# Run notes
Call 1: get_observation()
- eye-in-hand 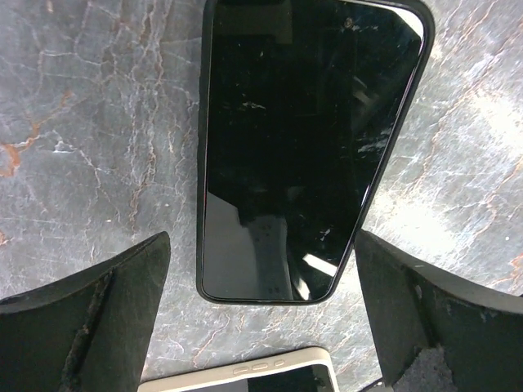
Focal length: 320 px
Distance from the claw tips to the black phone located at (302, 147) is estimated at 1.9 inches.
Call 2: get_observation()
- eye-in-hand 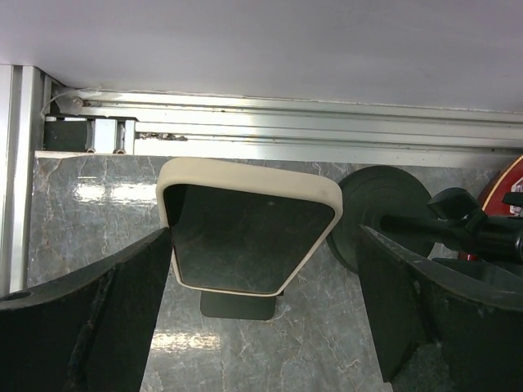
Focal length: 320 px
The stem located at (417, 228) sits 5.7 inches from the gripper's fingertips.
